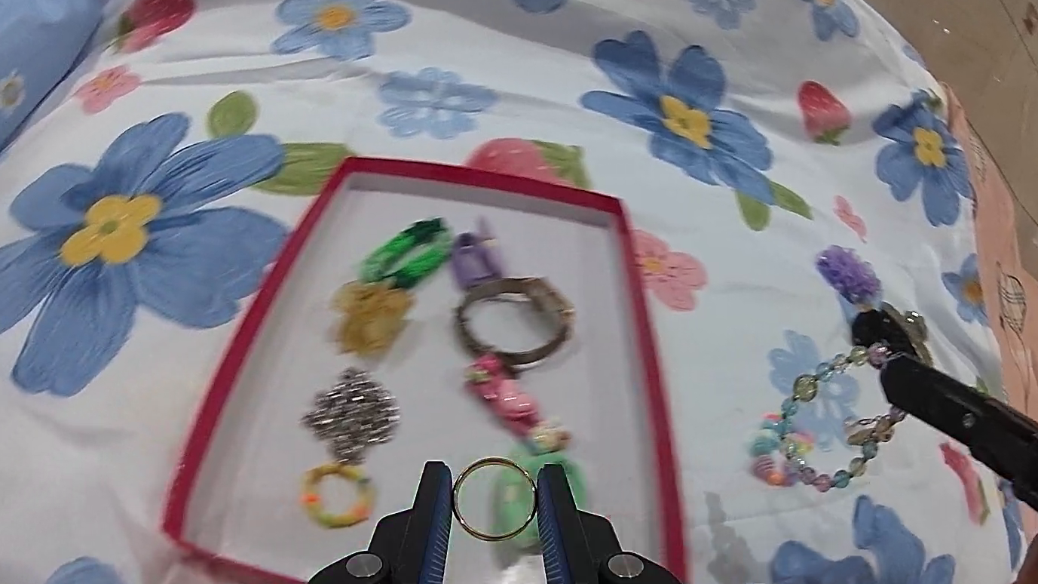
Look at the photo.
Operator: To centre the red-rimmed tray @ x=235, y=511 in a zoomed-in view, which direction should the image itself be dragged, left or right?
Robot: right
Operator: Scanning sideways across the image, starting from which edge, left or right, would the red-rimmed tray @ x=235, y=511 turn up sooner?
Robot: left
